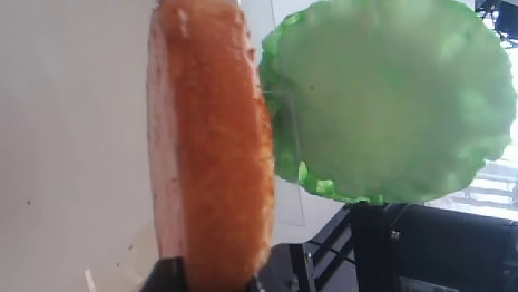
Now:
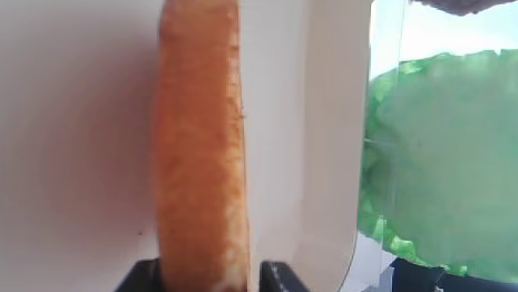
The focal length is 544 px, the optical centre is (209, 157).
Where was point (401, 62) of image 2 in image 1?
[286, 17]
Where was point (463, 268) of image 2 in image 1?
[380, 196]
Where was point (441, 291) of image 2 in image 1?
[397, 234]
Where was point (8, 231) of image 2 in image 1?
out of view
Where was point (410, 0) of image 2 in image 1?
out of view
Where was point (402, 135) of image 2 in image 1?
[297, 82]
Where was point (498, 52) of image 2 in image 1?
out of view
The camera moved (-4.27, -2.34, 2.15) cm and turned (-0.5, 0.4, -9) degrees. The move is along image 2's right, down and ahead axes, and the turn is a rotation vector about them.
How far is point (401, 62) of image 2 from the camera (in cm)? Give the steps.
Match in image 1: (286, 17)
Lens distortion: small
Without the rotation = (286, 17) rotated by (0.5, -0.4, 9) degrees = (304, 26)
Parallax in x = 304 - 401 = -97 px
Pixels from centre = 304 - 209 = 95 px
Depth = (focal length * move right - pixels from centre * move ahead) / parallax = (544 * (-4.27) - 95 * 2.15) / (-97) = (-2322.88 - 204.25) / (-97) = -2527.13 / (-97) = 26.1 cm
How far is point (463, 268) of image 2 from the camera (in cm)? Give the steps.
Match in image 1: (380, 196)
Lens distortion: small
Without the rotation = (380, 196) rotated by (0.5, -0.4, 9) degrees = (368, 217)
Parallax in x = 368 - 463 = -95 px
Pixels from centre = 368 - 209 = 159 px
Depth = (focal length * move right - pixels from centre * move ahead) / parallax = (544 * (-4.27) - 159 * 2.15) / (-95) = (-2322.88 - 341.85) / (-95) = -2664.73 / (-95) = 28.0 cm
